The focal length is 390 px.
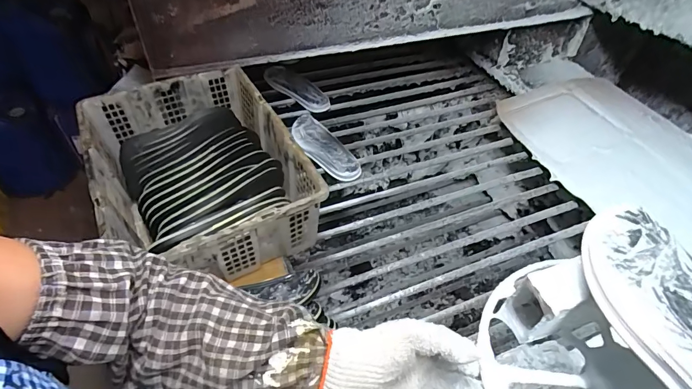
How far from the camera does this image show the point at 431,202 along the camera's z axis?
0.946 meters

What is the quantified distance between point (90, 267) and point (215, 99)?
0.715 m

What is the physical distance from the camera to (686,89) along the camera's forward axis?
1.410m

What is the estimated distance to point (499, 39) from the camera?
1.259m

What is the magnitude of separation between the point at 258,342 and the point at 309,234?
38.9cm

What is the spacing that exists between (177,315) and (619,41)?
72.62 inches

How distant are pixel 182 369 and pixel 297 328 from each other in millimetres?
115

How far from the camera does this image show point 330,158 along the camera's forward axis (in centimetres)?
100.4

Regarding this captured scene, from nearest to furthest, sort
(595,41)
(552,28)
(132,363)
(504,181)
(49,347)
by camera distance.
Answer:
(49,347), (132,363), (504,181), (552,28), (595,41)

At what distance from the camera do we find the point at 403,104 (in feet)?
4.097

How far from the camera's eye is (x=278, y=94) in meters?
1.248

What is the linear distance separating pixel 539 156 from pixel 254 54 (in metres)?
0.784

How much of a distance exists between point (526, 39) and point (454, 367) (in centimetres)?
122.0

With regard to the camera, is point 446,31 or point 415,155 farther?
point 415,155

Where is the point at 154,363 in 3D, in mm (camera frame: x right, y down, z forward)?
(-171, 151, 346)

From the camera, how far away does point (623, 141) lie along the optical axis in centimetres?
101.7

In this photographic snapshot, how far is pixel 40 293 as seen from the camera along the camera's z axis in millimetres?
268

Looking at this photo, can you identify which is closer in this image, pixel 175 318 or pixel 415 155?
pixel 175 318

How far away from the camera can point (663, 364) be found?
29.1 centimetres

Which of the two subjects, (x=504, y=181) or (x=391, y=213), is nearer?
(x=391, y=213)

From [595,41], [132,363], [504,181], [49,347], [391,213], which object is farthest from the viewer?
[595,41]

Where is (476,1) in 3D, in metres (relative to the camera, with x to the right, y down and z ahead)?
(0.370, -0.547, 1.099)

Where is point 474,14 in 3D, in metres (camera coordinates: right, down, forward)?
(0.371, -0.520, 1.122)
